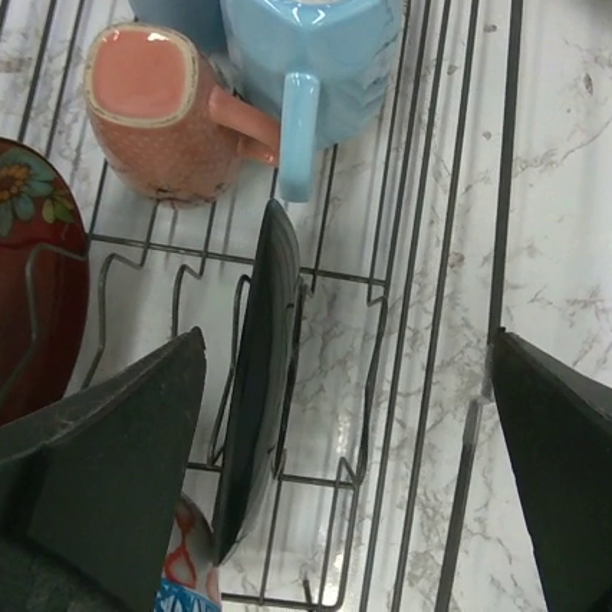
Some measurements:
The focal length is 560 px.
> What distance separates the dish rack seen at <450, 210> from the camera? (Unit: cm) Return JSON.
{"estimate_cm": 33}
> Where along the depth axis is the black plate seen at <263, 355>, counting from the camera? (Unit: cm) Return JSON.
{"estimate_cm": 19}
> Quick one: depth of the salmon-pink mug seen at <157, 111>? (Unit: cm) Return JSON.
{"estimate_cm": 22}
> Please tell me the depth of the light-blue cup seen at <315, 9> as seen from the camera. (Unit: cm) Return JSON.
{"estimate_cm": 21}
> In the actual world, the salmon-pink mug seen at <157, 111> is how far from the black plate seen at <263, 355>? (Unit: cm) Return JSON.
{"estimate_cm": 11}
